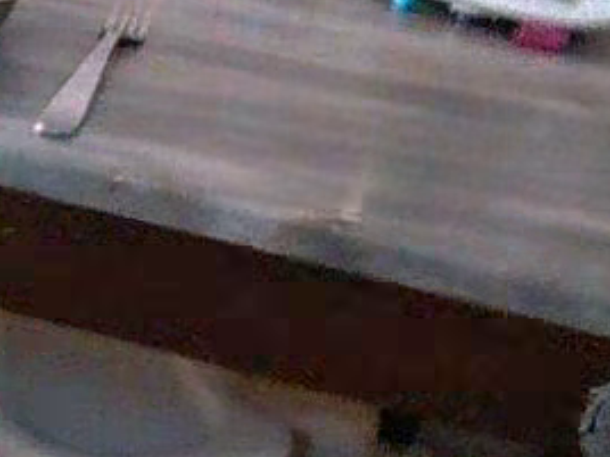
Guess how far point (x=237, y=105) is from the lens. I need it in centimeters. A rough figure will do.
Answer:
47
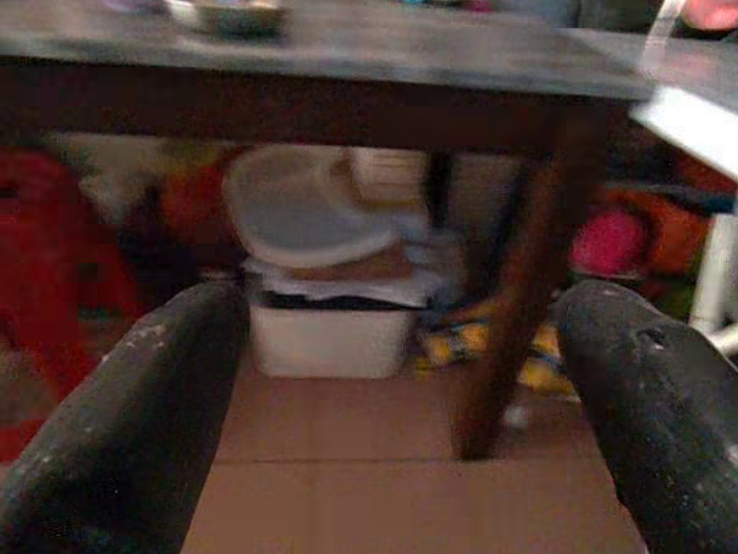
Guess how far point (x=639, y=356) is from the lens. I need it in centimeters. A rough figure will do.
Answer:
7
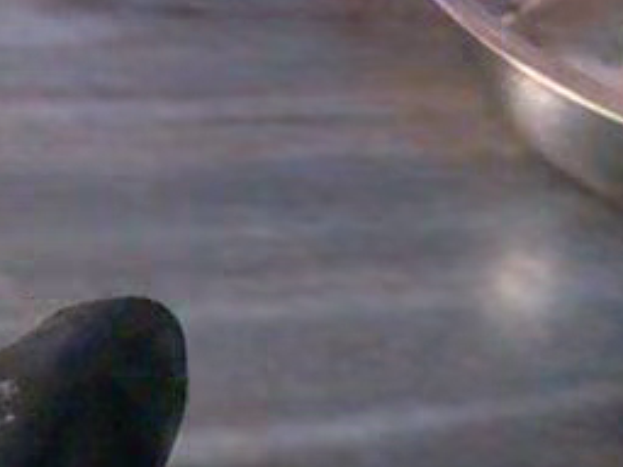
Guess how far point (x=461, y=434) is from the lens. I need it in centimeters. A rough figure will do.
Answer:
12
